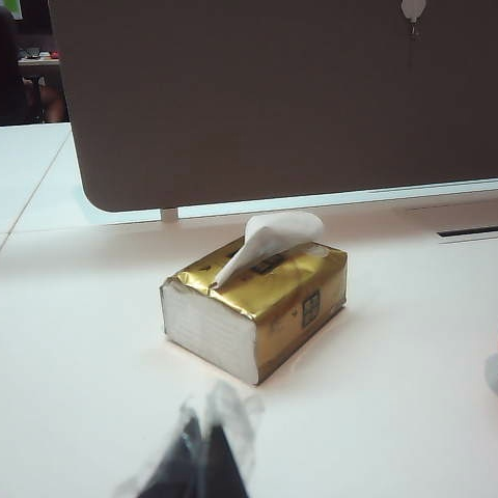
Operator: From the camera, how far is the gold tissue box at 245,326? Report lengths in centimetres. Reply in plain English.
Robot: Around 32.8 cm.
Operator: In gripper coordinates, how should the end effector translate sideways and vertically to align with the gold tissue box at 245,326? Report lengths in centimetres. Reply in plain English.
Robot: Move the gripper 0.5 cm right and 12.6 cm down.
